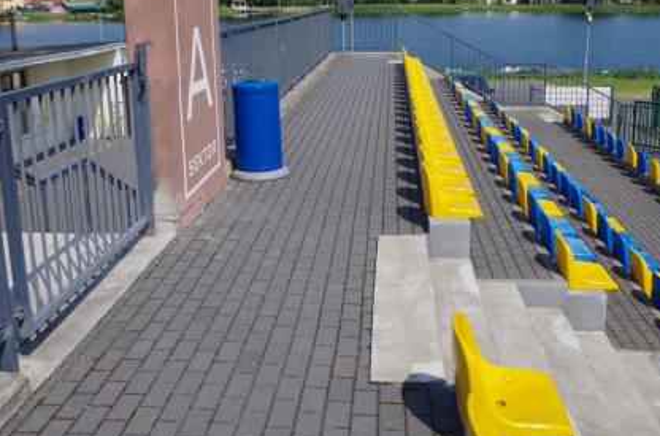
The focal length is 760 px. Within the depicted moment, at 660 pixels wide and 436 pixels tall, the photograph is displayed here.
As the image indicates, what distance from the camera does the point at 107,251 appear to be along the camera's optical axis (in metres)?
5.87

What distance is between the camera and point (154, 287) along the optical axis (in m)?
5.91

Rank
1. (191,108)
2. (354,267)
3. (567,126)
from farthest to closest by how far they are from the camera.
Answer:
(567,126), (191,108), (354,267)

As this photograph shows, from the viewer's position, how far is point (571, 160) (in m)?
18.2

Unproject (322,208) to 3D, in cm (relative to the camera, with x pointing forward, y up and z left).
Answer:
(797, 10, 7)

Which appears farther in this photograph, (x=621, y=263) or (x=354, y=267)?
(x=621, y=263)

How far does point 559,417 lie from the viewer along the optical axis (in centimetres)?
367

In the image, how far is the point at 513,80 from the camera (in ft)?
104

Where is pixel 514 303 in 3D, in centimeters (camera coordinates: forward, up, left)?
(596, -67, -146)

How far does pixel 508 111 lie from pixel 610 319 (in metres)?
18.3

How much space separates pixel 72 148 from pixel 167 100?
1239mm

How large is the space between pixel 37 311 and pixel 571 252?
4300 mm

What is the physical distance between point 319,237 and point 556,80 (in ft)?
99.3

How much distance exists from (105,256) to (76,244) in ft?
1.40

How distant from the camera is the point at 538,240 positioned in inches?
304

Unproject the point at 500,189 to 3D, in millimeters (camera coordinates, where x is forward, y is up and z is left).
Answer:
(9935, 378, -2254)

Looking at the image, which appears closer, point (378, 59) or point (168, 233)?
point (168, 233)

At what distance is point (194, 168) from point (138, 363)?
328 cm

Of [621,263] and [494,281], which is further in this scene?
[621,263]

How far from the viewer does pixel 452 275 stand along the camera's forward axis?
19.8ft

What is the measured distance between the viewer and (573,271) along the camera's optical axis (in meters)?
6.52

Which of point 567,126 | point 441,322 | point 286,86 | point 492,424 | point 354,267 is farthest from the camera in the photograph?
point 567,126

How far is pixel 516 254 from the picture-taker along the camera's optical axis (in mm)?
7269
